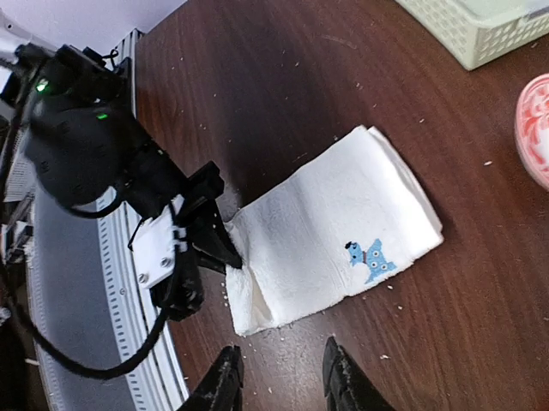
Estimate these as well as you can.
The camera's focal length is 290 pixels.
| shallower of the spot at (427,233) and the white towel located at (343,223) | The spot at (427,233) |
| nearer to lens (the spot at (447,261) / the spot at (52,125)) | The spot at (52,125) |
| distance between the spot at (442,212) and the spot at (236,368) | 23.2 centimetres |
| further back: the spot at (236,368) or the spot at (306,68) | The spot at (306,68) |
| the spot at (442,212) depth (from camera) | 23.7 centimetres |
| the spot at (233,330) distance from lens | 30.1 centimetres |
